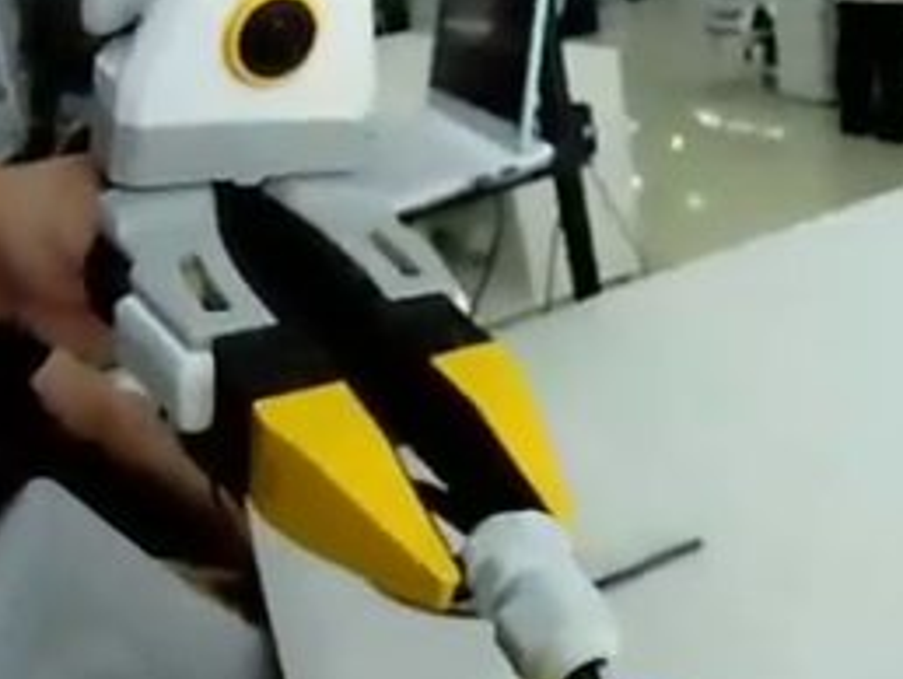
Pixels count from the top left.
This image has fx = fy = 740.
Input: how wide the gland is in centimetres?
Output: about 1.8 cm
